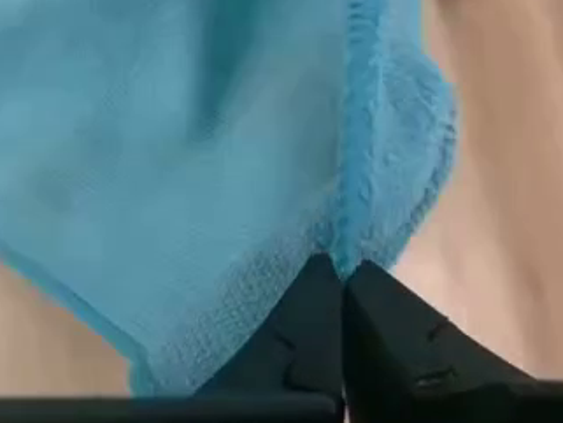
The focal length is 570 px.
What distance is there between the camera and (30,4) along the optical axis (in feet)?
0.680

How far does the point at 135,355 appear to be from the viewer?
18.3 centimetres

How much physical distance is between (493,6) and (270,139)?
121mm

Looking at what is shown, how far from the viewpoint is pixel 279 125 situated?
0.619 ft

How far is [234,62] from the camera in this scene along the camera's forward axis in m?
0.204

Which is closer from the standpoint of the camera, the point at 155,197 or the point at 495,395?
the point at 495,395

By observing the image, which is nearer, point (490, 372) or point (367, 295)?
point (490, 372)

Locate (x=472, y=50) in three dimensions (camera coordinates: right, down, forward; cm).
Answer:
(7.8, -6.6, 22.9)

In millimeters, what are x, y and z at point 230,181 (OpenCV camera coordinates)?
(-18, -10, 193)

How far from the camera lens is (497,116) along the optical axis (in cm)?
22.3

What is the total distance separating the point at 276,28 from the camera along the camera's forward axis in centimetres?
19.5

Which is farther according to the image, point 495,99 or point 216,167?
point 495,99

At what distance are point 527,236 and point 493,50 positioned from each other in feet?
0.253

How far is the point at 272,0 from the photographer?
0.199 metres

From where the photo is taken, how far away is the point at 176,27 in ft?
0.680

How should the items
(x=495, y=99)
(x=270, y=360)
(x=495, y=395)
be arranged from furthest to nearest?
(x=495, y=99) → (x=270, y=360) → (x=495, y=395)

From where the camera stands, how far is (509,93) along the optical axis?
0.226 m

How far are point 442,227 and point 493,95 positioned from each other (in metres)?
0.060

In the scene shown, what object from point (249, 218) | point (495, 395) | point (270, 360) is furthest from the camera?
point (249, 218)

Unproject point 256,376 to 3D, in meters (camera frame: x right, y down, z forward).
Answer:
(-0.003, 0.018, 0.062)

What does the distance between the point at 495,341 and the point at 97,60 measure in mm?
175

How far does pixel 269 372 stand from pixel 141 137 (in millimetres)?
152
